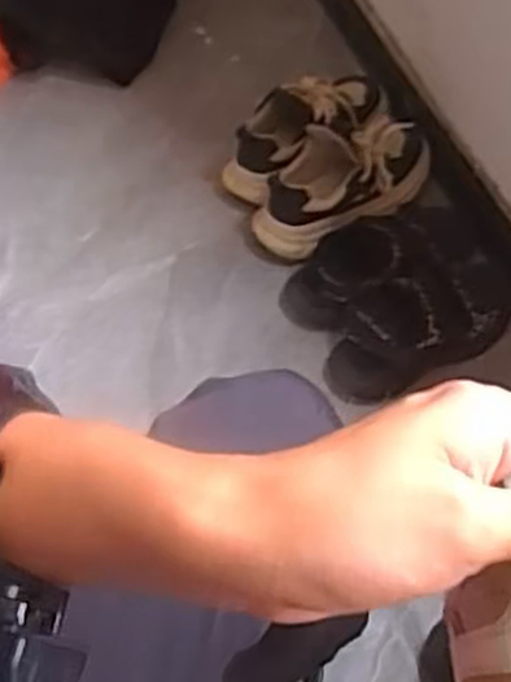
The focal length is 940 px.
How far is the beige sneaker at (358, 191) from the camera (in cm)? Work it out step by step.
Edges: (251, 231), (425, 138)
Physical span parallel to the image plane ≈ 29.7 cm
Span in pixels = sqrt((425 - 251)^2 + (231 - 138)^2) = 197 px
Depth = focal length * physical span / span in pixels = 940 * 29.7 / 197 = 141.7 cm
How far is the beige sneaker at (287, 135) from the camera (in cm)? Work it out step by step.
Edges: (224, 188), (366, 76)
Physical span parallel to the image plane ≈ 28.6 cm
Span in pixels = sqrt((366 - 224)^2 + (188 - 76)^2) = 181 px
Depth = focal length * physical span / span in pixels = 940 * 28.6 / 181 = 148.5 cm
